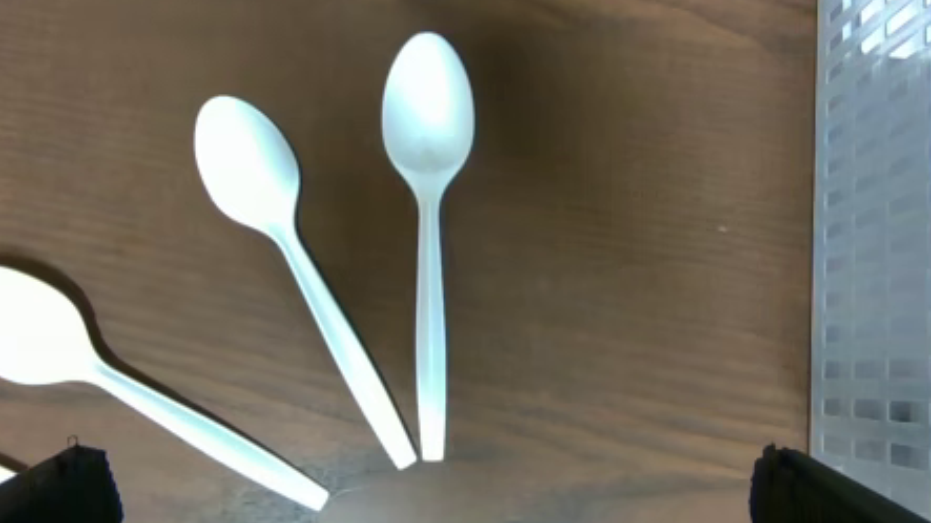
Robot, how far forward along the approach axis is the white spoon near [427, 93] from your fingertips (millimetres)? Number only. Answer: 206
